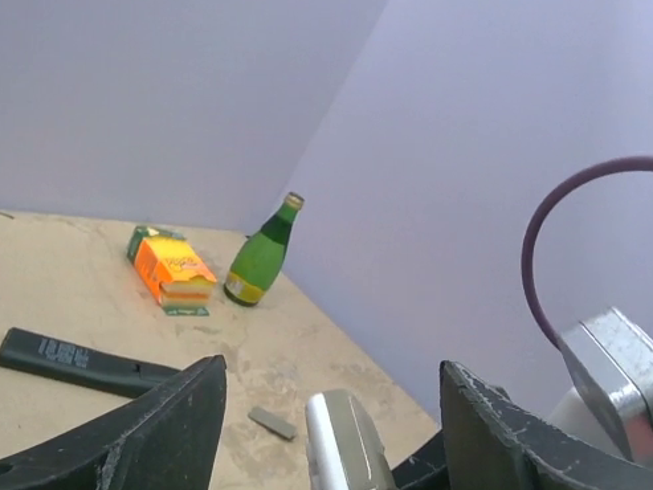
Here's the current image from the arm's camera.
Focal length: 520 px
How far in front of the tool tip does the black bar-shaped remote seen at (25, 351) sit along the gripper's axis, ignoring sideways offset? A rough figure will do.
19 centimeters

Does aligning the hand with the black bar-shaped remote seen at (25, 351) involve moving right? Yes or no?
no

